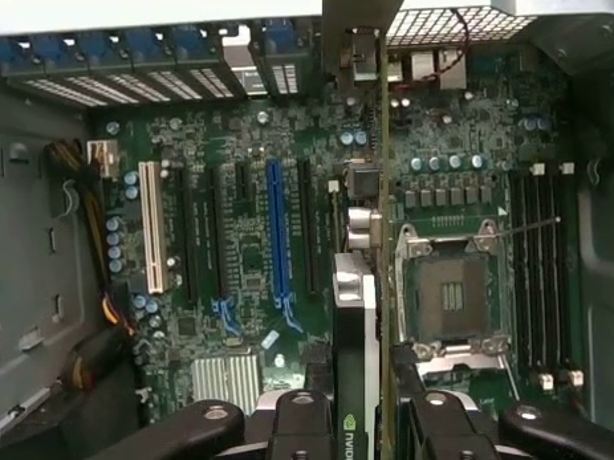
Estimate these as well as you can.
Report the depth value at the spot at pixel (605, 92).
30.6 cm

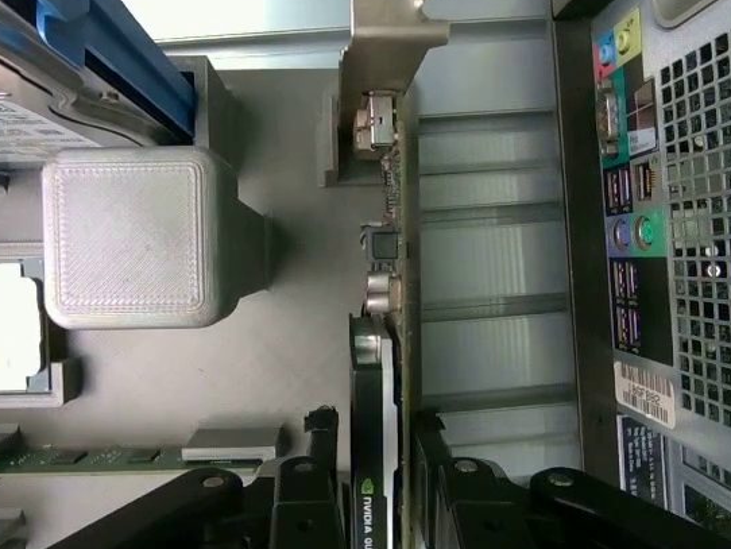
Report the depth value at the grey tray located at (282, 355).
22.3 cm

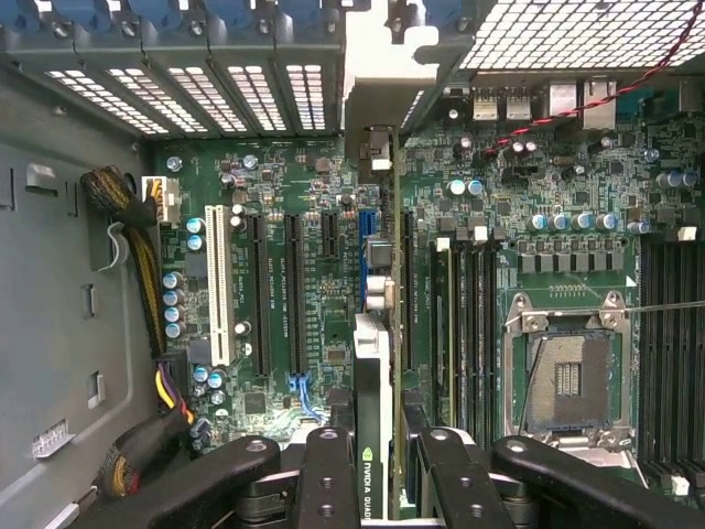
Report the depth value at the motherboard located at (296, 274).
24.0 cm

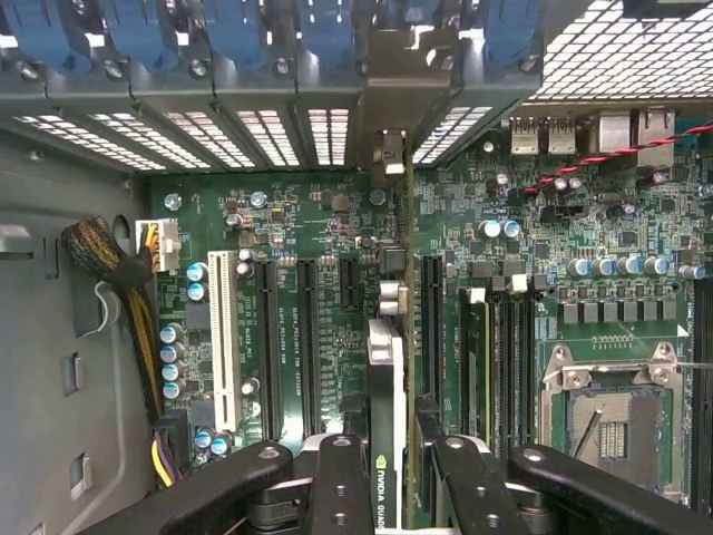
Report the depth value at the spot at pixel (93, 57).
10.2 cm

